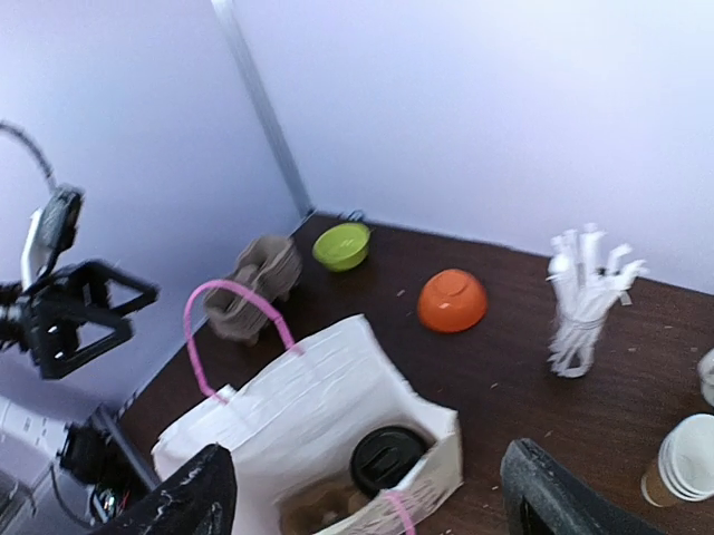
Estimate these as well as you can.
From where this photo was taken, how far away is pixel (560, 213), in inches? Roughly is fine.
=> 23 inches.
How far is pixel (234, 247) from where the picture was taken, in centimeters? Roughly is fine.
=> 88 centimeters.
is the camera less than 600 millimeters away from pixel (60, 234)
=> Yes.
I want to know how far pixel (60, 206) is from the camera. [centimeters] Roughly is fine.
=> 24 centimeters.
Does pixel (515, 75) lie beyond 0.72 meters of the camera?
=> No.
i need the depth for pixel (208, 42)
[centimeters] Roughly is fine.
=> 68 centimeters.
